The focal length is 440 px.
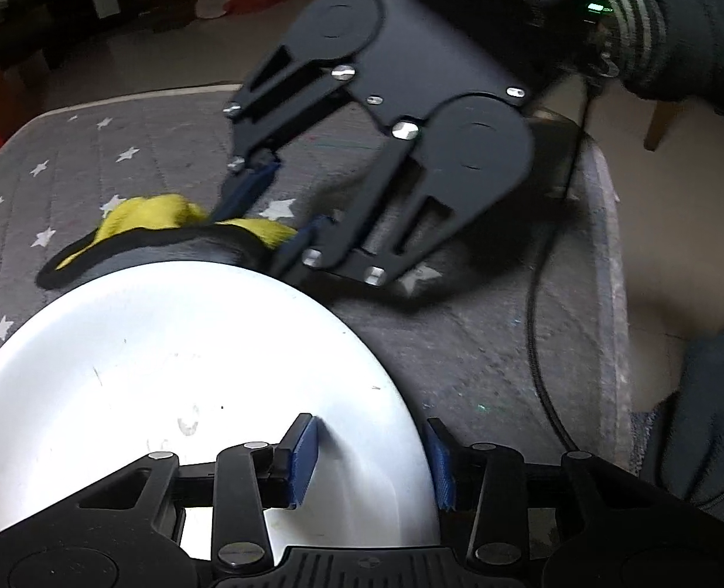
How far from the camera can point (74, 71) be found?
275.1cm

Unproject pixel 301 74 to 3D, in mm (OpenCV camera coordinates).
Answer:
(-27, -98, 176)

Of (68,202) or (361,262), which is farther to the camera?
(68,202)

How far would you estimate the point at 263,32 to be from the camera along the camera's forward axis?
8.189ft

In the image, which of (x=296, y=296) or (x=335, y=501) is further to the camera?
(x=296, y=296)

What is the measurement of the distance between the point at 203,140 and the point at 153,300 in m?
0.211

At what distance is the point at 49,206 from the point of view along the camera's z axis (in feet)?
1.020

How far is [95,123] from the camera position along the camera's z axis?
404 mm

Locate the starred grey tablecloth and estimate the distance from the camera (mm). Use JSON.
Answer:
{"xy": [79, 173], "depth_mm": 338}

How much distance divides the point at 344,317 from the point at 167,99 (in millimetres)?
355

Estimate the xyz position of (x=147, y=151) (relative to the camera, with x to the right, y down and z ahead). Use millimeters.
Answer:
(-188, -128, 338)

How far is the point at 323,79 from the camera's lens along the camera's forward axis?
0.562 feet

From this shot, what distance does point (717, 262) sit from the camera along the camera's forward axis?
45.50 inches

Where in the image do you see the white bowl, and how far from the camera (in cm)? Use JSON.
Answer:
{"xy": [167, 360], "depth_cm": 18.0}

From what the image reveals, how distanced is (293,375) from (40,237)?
10.96 inches

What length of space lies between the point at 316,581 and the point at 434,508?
74mm

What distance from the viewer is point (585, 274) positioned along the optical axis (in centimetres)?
21.9

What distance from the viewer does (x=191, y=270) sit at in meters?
0.172

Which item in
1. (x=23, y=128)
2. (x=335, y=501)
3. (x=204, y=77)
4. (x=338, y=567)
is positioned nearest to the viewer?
(x=338, y=567)
